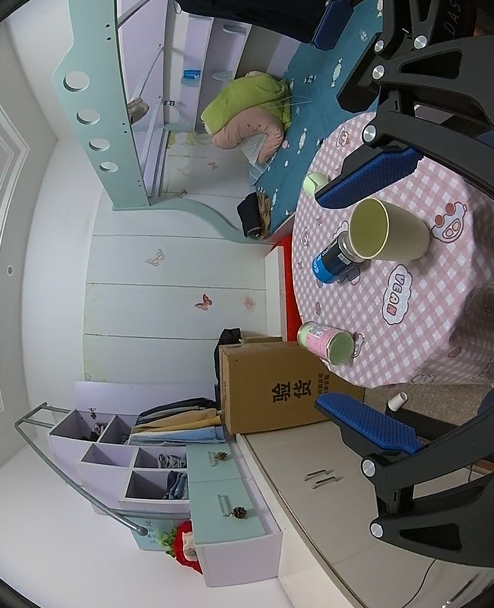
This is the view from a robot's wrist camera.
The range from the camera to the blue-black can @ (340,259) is 0.412 m.
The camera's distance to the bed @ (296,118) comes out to 1.232 m.
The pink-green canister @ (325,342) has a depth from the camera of 0.454 m.
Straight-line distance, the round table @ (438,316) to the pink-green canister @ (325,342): 0.226 m.
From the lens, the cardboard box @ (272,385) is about 1.213 m away.
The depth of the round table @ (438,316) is 0.264 m.
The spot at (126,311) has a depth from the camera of 1.748 m.
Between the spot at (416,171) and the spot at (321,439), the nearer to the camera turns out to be the spot at (416,171).
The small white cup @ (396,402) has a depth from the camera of 1.063 m.
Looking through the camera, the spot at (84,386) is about 1.536 m away.
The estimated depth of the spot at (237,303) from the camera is 1.954 m.
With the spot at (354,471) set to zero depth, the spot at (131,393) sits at 0.881 m.
